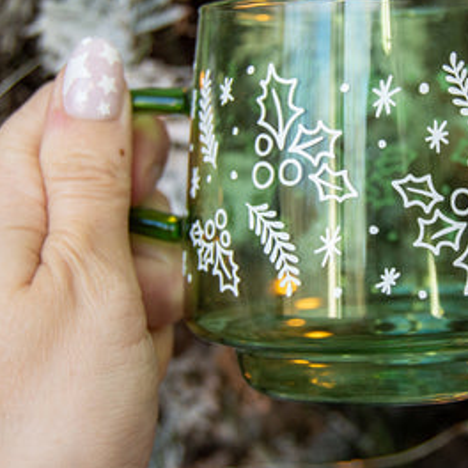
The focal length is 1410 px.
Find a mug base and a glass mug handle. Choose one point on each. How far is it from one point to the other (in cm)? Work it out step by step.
Mug base: at (390, 373), depth ≈ 33.5 cm
Glass mug handle: at (148, 215), depth ≈ 36.3 cm
Difference across the image ≈ 7.2 cm
Depth difference = 36.3 − 33.5 = 2.8 cm
Straight-line distance = √(difference across the image² + depth difference²) = √(7.2² + 2.8²) = 7.7 cm
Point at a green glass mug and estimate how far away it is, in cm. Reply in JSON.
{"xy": [380, 192], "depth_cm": 31.1}
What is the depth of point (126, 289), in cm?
35.4
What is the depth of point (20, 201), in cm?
36.1
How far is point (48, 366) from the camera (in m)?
0.34
